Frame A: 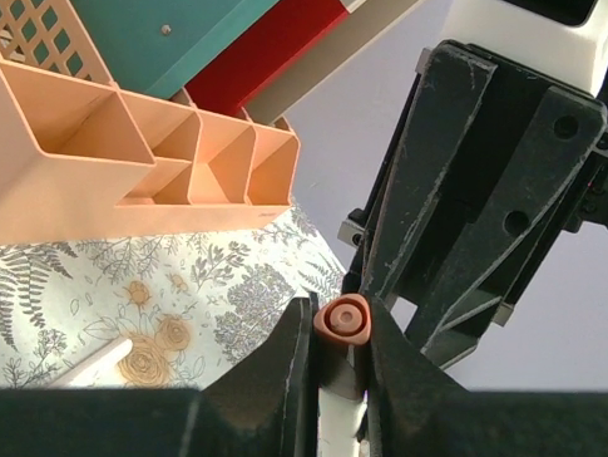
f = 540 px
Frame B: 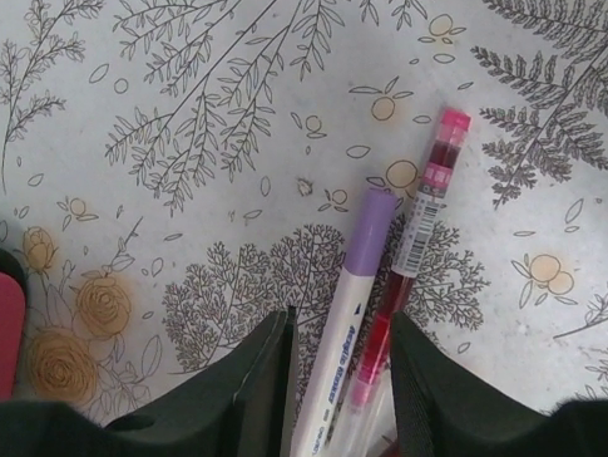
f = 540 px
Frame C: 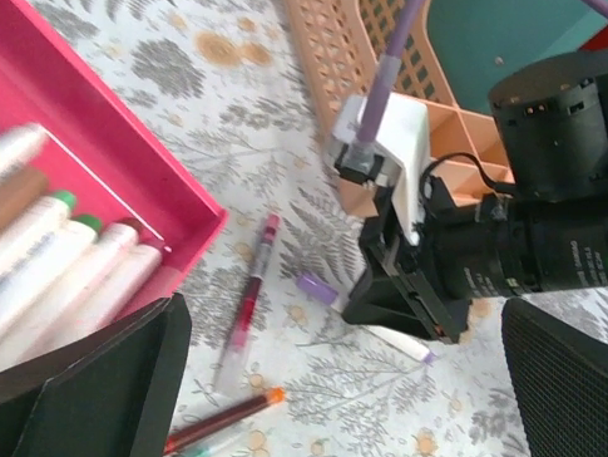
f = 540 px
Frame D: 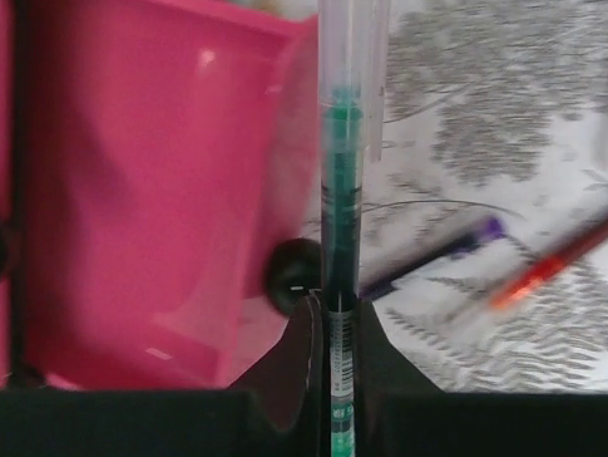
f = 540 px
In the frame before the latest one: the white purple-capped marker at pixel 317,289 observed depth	407 mm
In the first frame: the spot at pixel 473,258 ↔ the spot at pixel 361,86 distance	602 mm
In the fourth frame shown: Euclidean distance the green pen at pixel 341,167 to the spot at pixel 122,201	145 mm
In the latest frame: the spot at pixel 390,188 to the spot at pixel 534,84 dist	80 mm
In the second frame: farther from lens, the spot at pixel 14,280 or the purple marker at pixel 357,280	the spot at pixel 14,280
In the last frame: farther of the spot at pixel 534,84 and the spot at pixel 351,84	the spot at pixel 534,84
